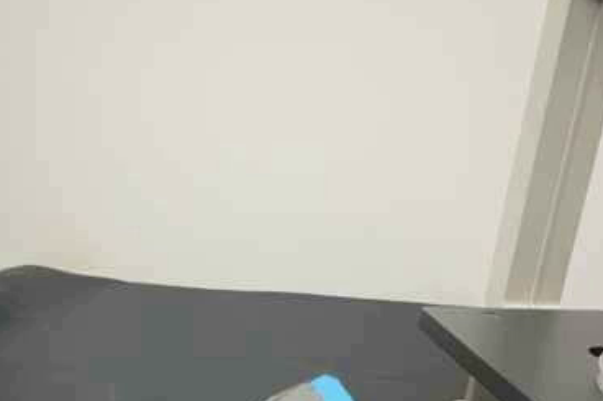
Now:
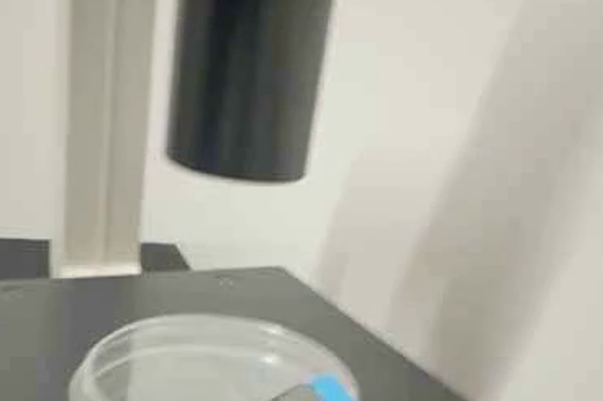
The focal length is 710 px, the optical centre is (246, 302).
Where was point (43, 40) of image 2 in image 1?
[401, 125]
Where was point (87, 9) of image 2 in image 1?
[573, 102]
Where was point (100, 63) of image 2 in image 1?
[575, 141]
